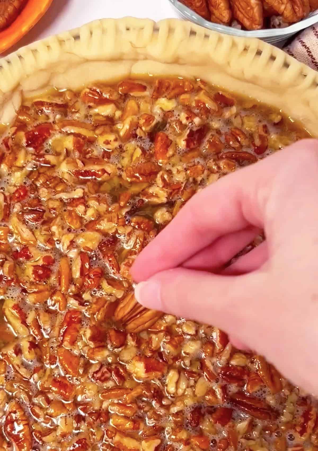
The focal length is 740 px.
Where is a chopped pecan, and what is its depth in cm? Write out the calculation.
Location: (252, 406)
Edge pixels: (231, 396), (276, 416)
Size in the image = sqrt((276 - 231)^2 + (416 - 396)^2) = 49 px
Actual size: about 2.5 cm
Depth = focal length * actual size / size in the image = 740 * 2.5 / 49 = 37.8 cm
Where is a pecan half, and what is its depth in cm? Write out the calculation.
Location: (135, 315)
Edge pixels: (117, 306), (154, 323)
Size in the image = sqrt((154 - 117)^2 + (323 - 306)^2) = 41 px
Actual size: about 2.0 cm
Depth = focal length * actual size / size in the image = 740 * 2.0 / 41 = 36.1 cm
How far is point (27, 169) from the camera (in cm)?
38.9
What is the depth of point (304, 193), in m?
0.279
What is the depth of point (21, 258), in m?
0.377
